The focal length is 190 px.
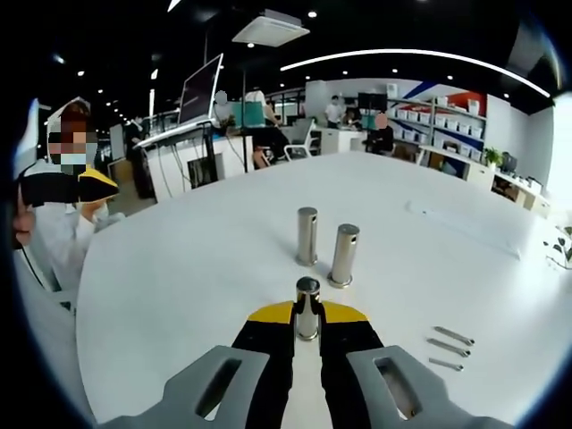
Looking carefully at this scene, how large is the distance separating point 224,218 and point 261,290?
17.0cm

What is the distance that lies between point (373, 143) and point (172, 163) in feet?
11.75

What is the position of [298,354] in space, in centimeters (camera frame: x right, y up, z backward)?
(0.0, -10.4, -11.7)

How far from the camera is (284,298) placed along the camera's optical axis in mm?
168

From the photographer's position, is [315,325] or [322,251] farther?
[322,251]

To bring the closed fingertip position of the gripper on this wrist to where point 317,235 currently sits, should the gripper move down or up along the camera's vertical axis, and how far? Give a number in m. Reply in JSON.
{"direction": "up", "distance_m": 0.037}

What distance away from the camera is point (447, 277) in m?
0.17

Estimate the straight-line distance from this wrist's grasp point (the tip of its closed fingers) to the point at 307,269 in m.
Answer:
0.08

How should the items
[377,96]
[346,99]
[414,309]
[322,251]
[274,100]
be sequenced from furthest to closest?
[274,100]
[346,99]
[377,96]
[322,251]
[414,309]

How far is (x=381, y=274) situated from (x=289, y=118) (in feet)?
20.10

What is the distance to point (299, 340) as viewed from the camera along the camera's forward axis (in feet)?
0.43

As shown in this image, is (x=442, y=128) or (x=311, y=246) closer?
(x=311, y=246)

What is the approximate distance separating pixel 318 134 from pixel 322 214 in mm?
3565

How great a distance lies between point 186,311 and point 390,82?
595.6 centimetres

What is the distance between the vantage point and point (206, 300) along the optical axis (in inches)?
6.22

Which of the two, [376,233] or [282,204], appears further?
[282,204]

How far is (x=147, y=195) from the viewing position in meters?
2.47

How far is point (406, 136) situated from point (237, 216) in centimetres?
520.4

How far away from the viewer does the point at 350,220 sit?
0.30 metres

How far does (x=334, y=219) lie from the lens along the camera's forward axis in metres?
0.30

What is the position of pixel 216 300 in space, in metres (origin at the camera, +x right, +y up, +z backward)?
(-0.079, -0.081, -0.160)

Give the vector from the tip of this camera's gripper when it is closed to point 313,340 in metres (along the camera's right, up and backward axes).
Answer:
(0.009, -0.037, -0.005)

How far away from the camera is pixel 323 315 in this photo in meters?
0.08

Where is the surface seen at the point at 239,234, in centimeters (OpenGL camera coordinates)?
(-8.4, -2.4, -26.2)

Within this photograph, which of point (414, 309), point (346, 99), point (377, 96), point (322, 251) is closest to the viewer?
point (414, 309)

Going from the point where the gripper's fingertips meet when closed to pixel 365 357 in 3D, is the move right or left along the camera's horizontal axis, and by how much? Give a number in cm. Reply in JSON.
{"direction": "right", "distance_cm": 1.9}

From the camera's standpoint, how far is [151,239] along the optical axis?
240 millimetres
